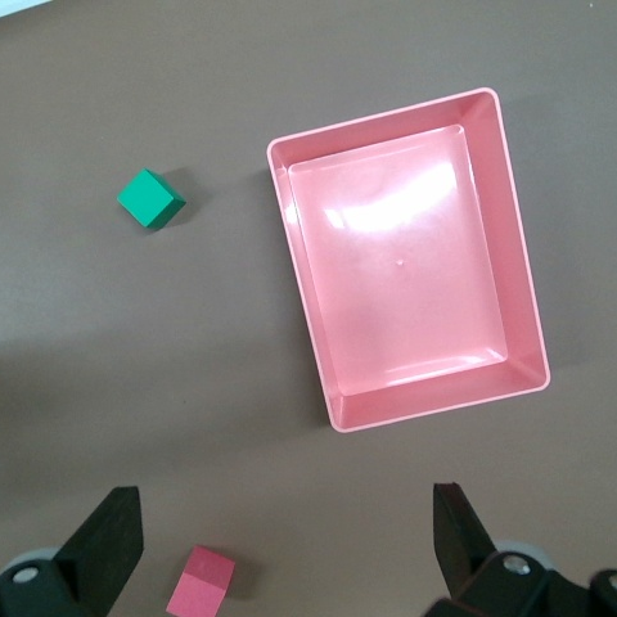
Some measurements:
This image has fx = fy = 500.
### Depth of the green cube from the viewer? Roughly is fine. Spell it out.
Twenty-three inches.

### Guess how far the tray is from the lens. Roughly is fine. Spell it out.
Twenty-four inches.

